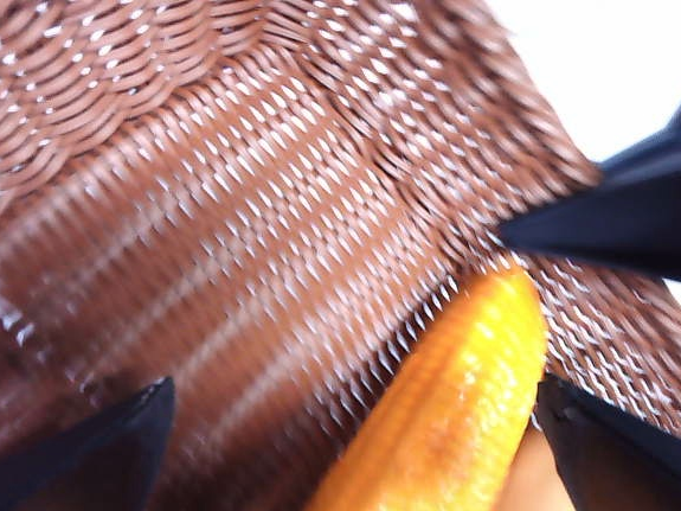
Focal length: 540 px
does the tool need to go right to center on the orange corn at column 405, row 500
yes

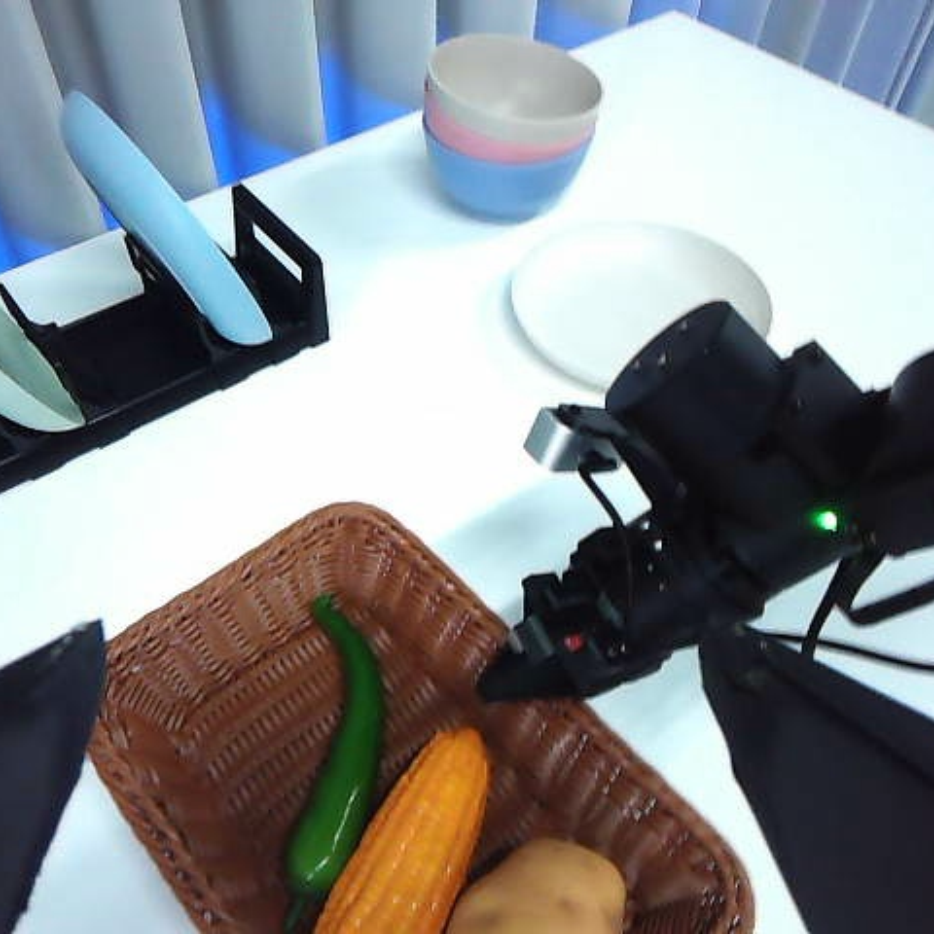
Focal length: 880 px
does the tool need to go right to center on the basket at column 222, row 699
no

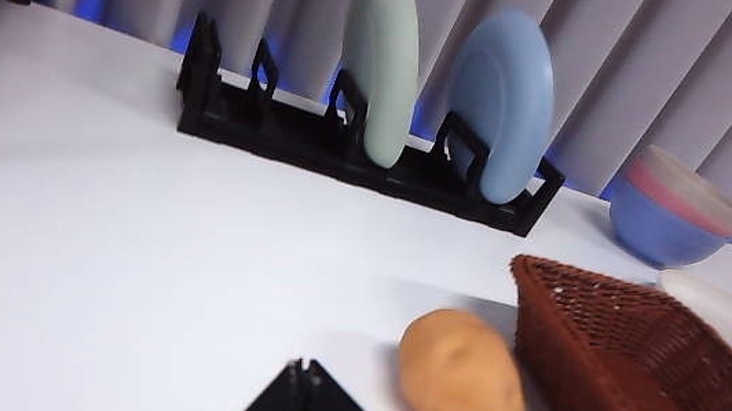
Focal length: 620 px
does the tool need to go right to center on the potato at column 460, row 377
yes

